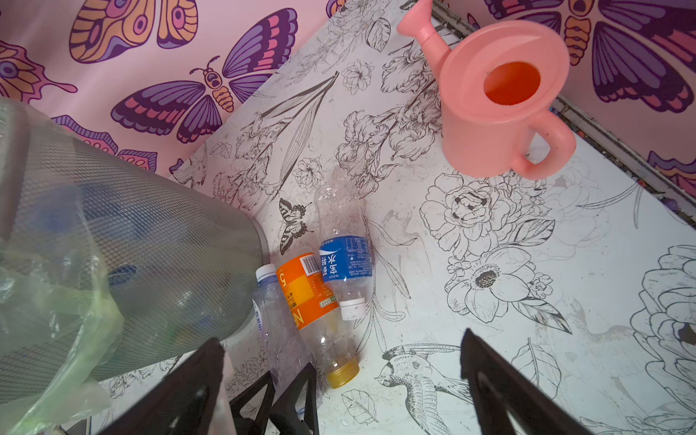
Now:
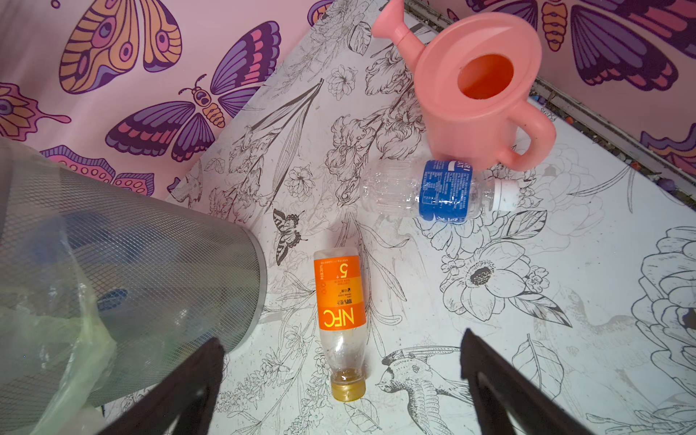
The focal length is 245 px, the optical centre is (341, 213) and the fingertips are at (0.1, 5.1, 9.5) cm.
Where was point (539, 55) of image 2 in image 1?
[567, 67]
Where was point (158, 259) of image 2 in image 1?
[167, 238]
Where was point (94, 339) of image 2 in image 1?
[103, 313]
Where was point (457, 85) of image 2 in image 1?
[483, 88]
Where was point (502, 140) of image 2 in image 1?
[518, 147]
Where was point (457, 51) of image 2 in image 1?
[485, 55]
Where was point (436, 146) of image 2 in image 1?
[451, 148]
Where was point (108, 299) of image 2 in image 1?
[118, 274]
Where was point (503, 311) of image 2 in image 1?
[506, 314]
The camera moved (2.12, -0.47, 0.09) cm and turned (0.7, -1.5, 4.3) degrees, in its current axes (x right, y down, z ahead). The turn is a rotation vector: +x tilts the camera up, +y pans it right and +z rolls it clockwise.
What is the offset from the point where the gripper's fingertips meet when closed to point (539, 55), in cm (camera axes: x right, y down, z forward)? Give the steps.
Same point in image 1: (567, 67)
Lens distortion: small
Without the rotation = (567, 67) rotated by (-0.7, 1.5, -4.3) degrees = (566, 51)
Shift in x = 566 − 539 = 27 px
Pixels from centre = 566 − 341 = 225 px
Depth = (focal length × move right − pixels from centre × move ahead) / shift = (245 × 2.12 − 225 × 0.09) / 27 = (519.4 − 20.25) / 27 = 499.15 / 27 = 18.5 cm
Right of the camera ≈ 15.0 cm
Down from the camera ≈ -11.1 cm
Offset = (right, down, depth) − fingertips = (15.0, -11.1, 18.5) − (0.1, 5.1, 9.5) = (14.9, -16.2, 9.0) cm
If I closed now, would that point be between the fingertips? no
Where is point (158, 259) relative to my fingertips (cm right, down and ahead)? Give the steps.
Same point in image 1: (167, 238)
Lens distortion: small
Without the rotation = (167, 238) rotated by (-0.7, 1.5, -4.3) degrees = (179, 253)
Shift in x = 179 − 158 = 21 px
Pixels from centre = 179 − 341 = -162 px
Depth = (focal length × move right − pixels from centre × move ahead) / shift = (245 × 2.12 − (-162) × 0.09) / 21 = (519.4 − (-14.58)) / 21 = 533.98 / 21 = 25.4 cm
Right of the camera ≈ -19.0 cm
Down from the camera ≈ 4.5 cm
Offset = (right, down, depth) − fingertips = (-19.0, 4.5, 25.4) − (0.1, 5.1, 9.5) = (-19.1, -0.6, 15.9) cm
If I closed now, would that point be between the fingertips? no
